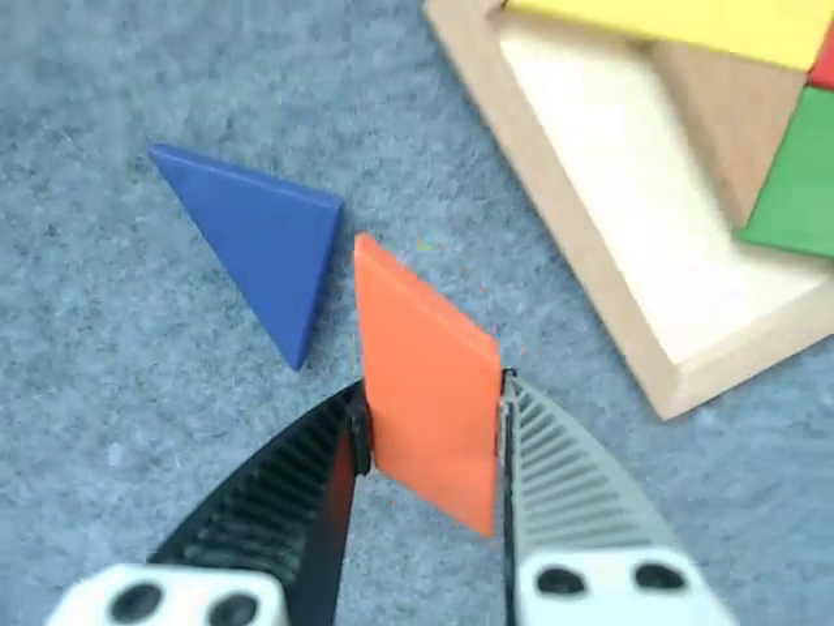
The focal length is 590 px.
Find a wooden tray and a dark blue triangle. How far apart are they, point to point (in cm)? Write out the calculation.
Wooden tray: at (614, 209), depth ≈ 14.7 cm
Dark blue triangle: at (266, 234), depth ≈ 14.5 cm
Offset in the image plane ≈ 8.7 cm
Depth offset = 14.7 − 14.5 = 0.2 cm
Distance = √(offset in the image plane² + depth offset²) = √(8.7² + 0.2²) = 8.7 cm
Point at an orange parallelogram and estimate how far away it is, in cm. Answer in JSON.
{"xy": [422, 378], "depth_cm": 12.4}
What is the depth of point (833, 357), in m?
0.160
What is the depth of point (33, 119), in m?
0.147
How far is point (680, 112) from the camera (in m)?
0.139
